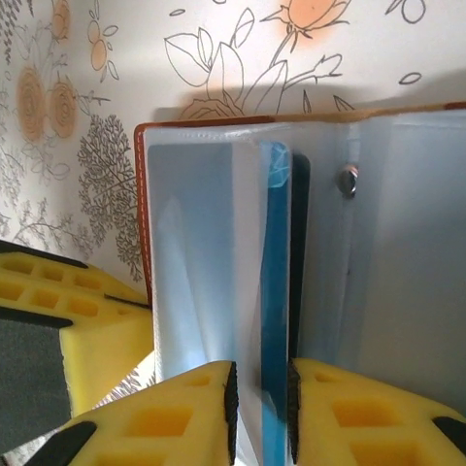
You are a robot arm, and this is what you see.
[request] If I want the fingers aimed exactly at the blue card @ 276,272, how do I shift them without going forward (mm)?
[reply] right 3 mm, up 23 mm
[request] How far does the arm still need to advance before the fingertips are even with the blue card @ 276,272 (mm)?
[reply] 12 mm
